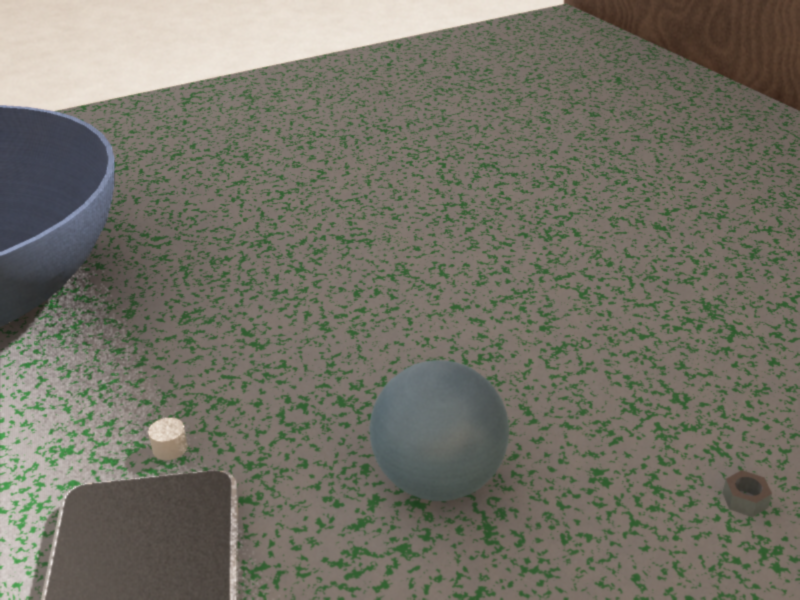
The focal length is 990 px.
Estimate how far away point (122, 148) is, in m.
0.686
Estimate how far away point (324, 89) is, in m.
0.765
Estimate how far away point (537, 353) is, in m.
0.489
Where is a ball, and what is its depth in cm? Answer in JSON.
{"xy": [439, 430], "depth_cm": 37.4}
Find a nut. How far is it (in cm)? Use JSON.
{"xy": [749, 486], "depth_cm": 40.8}
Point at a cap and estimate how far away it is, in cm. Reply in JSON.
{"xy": [168, 438], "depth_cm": 42.6}
